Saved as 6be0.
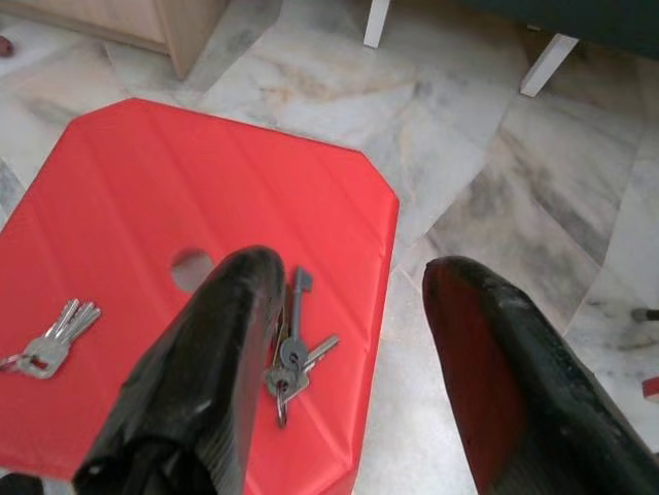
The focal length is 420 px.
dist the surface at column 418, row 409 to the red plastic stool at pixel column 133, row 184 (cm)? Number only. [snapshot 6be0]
56.6

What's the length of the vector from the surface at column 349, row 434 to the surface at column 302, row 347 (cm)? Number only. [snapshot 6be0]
5.8

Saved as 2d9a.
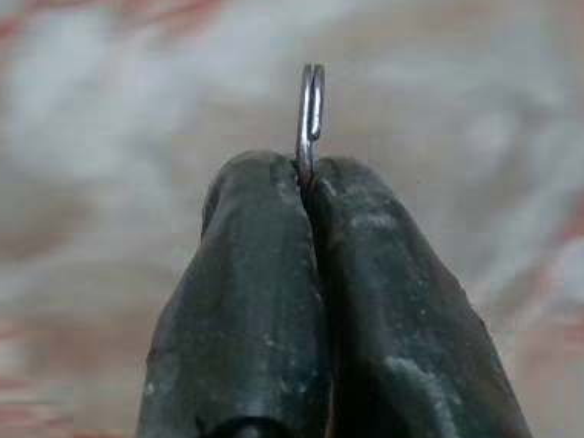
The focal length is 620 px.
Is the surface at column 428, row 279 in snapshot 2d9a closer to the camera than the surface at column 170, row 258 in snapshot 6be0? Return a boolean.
True

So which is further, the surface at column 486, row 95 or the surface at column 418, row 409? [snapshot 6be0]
surface at column 486, row 95

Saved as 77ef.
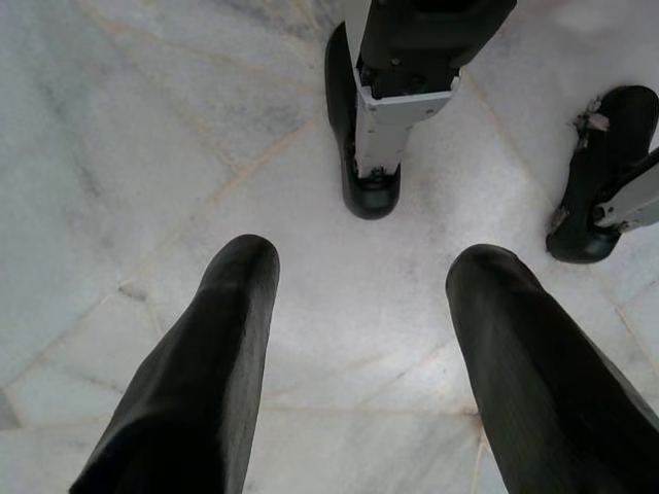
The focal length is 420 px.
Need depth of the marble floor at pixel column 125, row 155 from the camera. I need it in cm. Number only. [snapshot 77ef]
45.3

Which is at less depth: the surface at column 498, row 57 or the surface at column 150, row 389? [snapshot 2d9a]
surface at column 150, row 389

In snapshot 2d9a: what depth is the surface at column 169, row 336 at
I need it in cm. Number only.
6.1

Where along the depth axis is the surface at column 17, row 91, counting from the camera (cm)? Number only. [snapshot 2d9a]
17.3

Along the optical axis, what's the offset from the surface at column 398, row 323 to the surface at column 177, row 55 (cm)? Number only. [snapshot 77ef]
-9.7

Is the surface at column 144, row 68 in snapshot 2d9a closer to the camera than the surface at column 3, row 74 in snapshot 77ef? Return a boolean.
True

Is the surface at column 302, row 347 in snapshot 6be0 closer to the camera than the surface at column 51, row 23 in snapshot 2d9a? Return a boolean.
False

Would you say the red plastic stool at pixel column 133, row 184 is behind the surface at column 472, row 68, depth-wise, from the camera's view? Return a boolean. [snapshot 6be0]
False

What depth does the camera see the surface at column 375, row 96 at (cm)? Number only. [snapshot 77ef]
23.7

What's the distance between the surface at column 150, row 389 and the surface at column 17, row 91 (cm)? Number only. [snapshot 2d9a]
14.0

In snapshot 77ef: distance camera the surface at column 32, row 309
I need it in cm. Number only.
48.8

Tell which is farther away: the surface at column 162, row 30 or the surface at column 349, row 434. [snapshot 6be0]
surface at column 162, row 30

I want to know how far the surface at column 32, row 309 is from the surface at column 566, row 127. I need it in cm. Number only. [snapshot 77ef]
65.2

